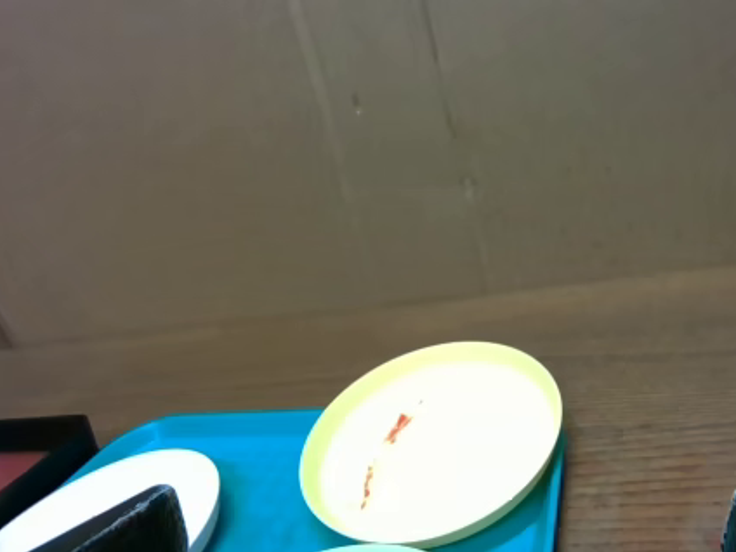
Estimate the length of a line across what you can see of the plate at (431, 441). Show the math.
Real size: about 17.9 cm
Edge pixels: (309, 508), (554, 385)
Size in the image = sqrt((554 - 309)^2 + (508 - 385)^2) = 274 px
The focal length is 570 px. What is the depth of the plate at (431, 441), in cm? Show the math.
Distance = focal length * real size / size in the image = 570 * 17.9 / 274 = 37.2 cm
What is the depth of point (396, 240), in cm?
65.9
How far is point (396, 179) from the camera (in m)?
0.62
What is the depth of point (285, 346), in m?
0.66
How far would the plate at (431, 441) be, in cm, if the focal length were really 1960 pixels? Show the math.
Distance = focal length * real size / size in the image = 1960 * 17.9 / 274 = 128.0 cm
